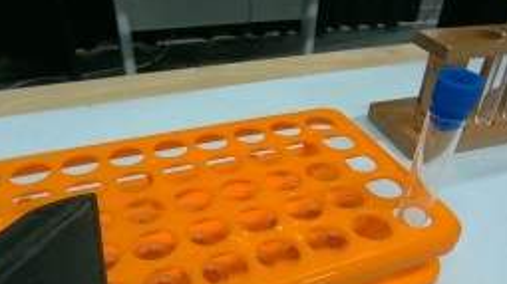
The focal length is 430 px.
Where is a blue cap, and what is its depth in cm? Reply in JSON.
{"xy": [460, 82], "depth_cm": 15.2}
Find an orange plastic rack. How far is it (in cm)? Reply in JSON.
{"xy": [261, 249], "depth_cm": 17.8}
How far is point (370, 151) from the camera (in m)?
0.237
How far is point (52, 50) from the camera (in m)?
1.525
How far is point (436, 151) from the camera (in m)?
0.170
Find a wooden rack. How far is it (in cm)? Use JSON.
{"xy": [454, 44], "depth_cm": 27.4}
